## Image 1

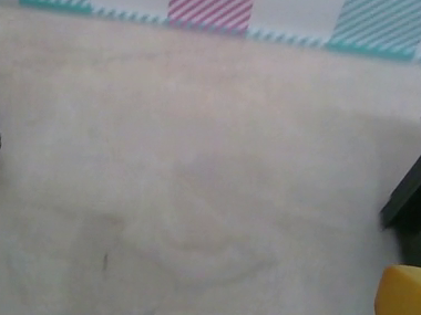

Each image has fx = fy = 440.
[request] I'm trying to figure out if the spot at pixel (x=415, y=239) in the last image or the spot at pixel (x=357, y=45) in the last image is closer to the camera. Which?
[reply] The spot at pixel (x=415, y=239) in the last image.
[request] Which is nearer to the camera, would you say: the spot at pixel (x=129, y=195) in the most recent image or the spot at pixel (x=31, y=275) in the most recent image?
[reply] The spot at pixel (x=31, y=275) in the most recent image.
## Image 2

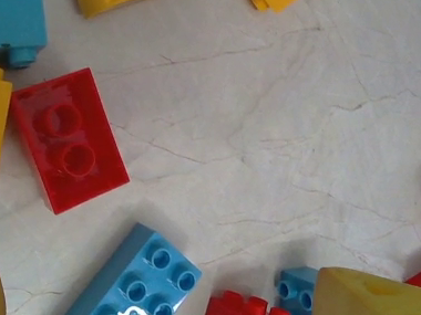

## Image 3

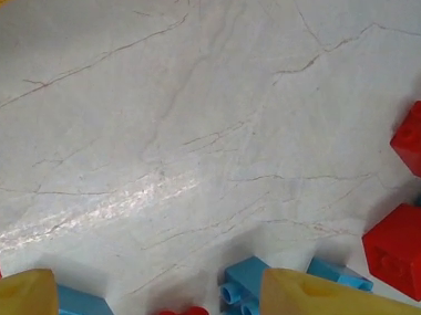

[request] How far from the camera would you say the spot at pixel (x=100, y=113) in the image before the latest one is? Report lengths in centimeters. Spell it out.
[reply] Sixteen centimetres.
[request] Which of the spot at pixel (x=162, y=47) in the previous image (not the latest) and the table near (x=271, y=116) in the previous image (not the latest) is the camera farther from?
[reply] The table near (x=271, y=116) in the previous image (not the latest).
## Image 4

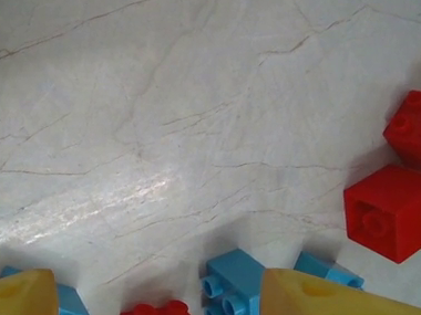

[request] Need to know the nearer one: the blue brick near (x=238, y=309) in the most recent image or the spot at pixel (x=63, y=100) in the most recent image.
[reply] The spot at pixel (x=63, y=100) in the most recent image.
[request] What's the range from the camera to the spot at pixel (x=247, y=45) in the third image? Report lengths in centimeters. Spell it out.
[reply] Nineteen centimetres.
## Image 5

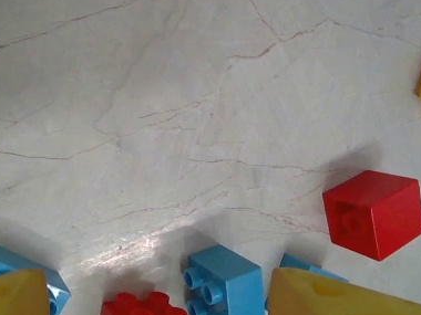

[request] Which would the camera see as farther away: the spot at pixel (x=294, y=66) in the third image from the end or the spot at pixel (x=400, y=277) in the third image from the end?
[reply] The spot at pixel (x=400, y=277) in the third image from the end.
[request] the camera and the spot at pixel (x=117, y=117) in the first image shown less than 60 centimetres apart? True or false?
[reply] True.
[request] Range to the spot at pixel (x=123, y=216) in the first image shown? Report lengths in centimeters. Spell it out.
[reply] Twenty-nine centimetres.
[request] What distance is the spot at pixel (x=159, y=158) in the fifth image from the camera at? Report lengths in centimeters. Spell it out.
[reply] Twenty centimetres.
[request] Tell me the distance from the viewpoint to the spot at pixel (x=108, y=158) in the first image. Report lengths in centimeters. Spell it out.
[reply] Thirty-two centimetres.
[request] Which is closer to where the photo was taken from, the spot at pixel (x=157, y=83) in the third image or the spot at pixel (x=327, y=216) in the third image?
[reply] The spot at pixel (x=157, y=83) in the third image.
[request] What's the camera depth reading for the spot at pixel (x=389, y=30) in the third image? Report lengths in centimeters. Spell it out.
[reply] Twenty-four centimetres.
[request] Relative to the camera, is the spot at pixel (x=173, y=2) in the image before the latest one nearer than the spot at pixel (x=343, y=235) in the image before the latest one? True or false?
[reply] True.
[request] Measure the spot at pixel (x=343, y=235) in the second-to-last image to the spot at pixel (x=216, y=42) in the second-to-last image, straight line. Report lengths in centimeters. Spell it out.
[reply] Fourteen centimetres.
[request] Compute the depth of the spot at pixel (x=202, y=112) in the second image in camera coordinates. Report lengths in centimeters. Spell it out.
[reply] Twenty-one centimetres.
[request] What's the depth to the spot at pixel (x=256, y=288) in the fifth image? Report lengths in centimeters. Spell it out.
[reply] Twenty centimetres.
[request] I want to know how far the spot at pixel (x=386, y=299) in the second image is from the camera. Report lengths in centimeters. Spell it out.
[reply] Eight centimetres.
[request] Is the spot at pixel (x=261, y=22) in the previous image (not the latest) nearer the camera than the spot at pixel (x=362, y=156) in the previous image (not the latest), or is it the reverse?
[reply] The spot at pixel (x=261, y=22) in the previous image (not the latest).
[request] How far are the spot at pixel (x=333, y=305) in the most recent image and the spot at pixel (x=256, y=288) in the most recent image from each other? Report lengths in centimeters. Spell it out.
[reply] Twelve centimetres.
